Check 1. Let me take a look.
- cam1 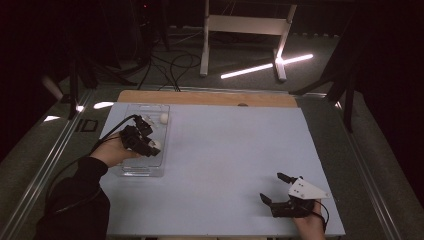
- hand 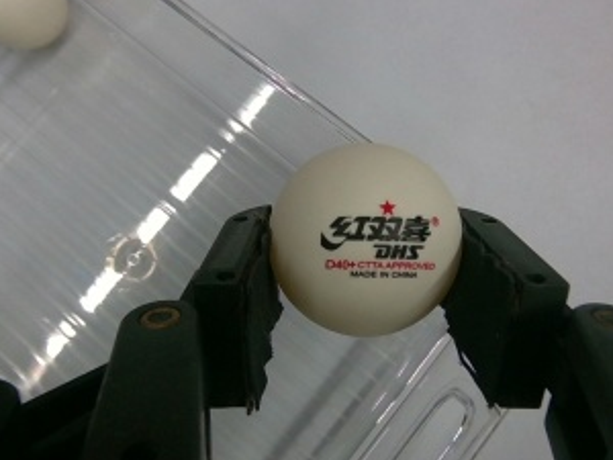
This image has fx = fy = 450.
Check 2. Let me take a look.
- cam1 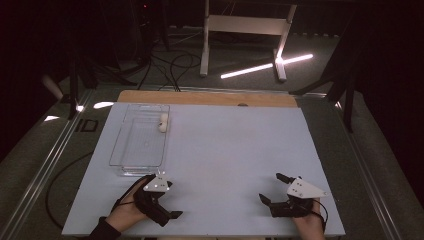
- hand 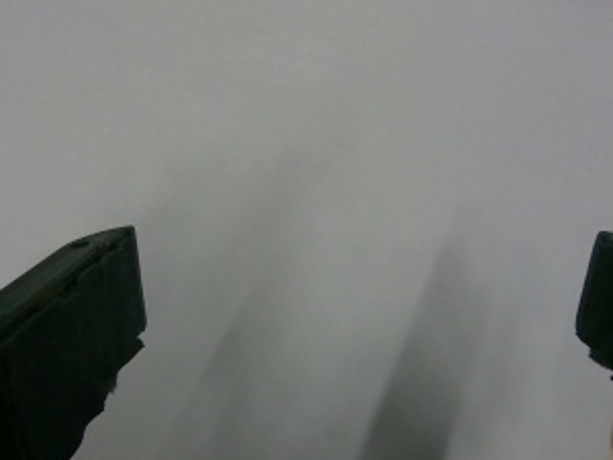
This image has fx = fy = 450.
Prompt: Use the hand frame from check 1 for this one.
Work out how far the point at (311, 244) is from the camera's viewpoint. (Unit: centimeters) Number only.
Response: 8.6

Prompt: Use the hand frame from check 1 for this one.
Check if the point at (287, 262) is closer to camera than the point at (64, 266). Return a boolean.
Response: True

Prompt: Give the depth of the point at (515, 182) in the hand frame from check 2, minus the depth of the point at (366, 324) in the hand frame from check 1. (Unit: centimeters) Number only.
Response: 7.2

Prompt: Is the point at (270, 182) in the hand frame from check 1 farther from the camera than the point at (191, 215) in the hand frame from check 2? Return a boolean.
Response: True

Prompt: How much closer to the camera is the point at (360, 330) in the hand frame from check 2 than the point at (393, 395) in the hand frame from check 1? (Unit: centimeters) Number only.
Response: 5.6

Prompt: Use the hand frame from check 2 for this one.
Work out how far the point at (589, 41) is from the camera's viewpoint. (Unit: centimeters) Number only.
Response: 19.9

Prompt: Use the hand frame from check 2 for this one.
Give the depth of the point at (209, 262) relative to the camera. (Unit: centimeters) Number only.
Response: 13.6

